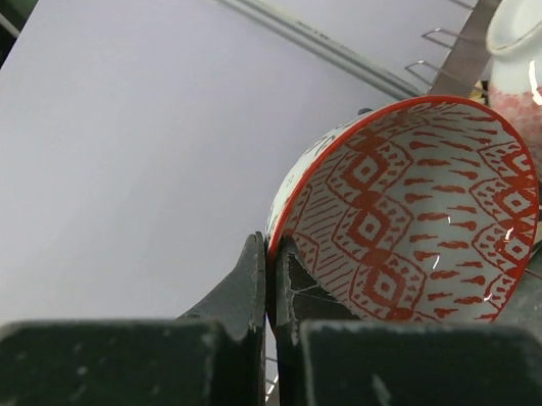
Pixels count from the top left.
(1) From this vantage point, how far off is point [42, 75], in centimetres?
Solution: 73.4
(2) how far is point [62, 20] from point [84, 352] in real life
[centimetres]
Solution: 86.9
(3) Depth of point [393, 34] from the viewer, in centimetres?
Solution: 69.1
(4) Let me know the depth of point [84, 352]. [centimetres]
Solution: 3.3
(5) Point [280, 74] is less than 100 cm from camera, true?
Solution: yes
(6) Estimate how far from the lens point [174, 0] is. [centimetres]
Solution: 76.4
